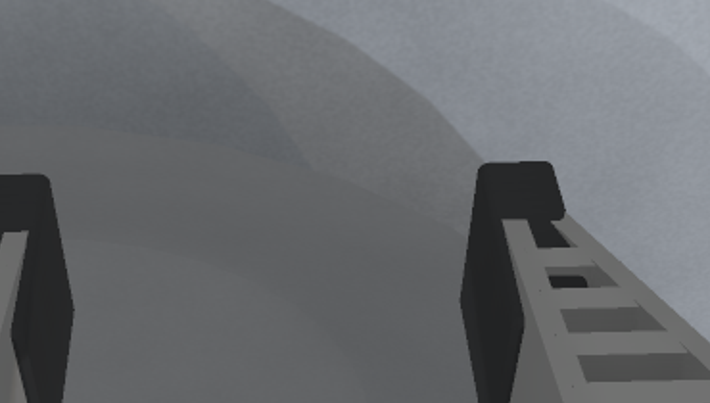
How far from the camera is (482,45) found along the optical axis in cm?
14.4

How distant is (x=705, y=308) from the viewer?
0.601 ft

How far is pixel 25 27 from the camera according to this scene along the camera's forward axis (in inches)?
5.35

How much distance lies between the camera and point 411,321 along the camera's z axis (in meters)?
0.161

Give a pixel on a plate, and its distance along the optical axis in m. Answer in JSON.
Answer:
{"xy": [189, 392], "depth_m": 0.181}

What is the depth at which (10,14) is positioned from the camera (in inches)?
5.29
